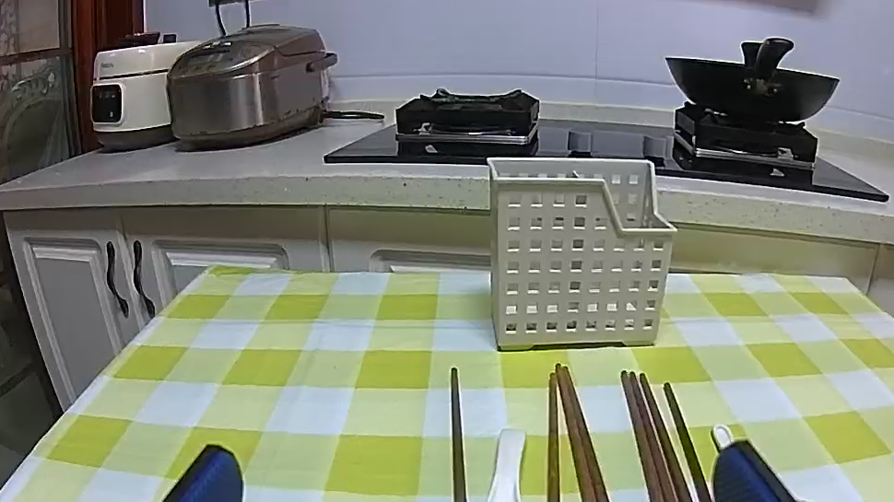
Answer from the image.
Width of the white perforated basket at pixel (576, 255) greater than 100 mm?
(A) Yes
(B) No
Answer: A
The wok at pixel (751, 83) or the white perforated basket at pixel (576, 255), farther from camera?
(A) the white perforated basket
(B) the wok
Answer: B
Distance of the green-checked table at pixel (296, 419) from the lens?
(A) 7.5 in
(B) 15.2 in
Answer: B
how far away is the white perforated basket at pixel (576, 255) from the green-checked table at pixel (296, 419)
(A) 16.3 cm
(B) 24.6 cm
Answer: B
